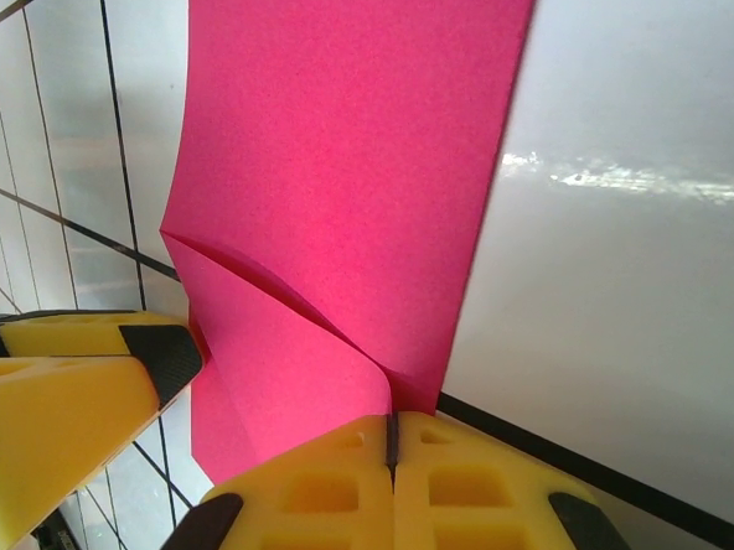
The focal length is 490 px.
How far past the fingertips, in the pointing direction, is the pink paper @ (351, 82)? 2.4 cm from the fingertips.
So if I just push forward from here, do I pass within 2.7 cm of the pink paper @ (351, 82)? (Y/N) N
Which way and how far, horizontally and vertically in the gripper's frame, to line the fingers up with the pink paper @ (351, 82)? Move the gripper 0.8 cm left and 6.2 cm up.
